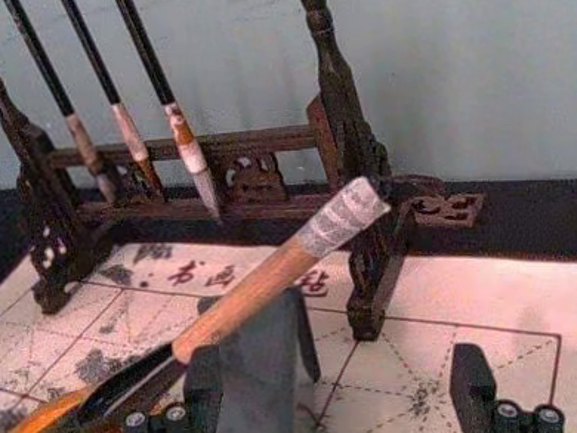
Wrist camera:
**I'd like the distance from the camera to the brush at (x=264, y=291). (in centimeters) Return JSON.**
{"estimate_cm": 21.5}

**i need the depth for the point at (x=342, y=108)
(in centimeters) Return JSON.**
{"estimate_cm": 28.9}

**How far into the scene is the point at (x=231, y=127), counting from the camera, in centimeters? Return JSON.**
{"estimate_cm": 49.4}

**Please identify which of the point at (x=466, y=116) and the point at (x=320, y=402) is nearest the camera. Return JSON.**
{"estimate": "point at (x=320, y=402)"}

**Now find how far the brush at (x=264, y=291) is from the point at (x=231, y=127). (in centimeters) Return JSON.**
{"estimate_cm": 30.0}

